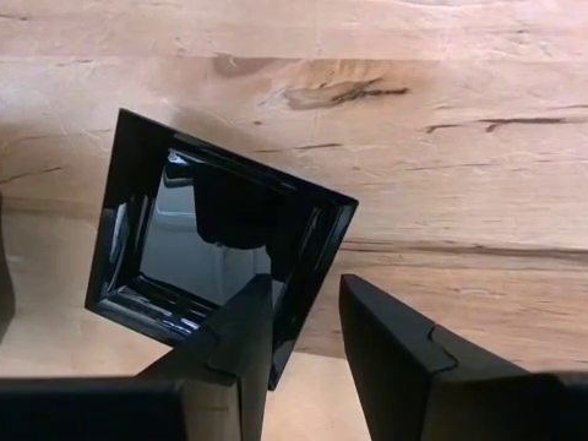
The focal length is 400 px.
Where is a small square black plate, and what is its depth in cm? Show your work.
Pixel: (214, 221)
Endpoints: (102, 209), (316, 295)
Span in pixels = sqrt((316 - 102)**2 + (295 - 209)**2) = 231 px
Physical span ~ 6.1 cm
Distance from the camera = focal length * physical span / span in pixels = 400 * 6.1 / 231 = 10.6 cm
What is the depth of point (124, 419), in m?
0.04
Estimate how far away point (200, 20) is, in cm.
9.9
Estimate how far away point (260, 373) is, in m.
0.08
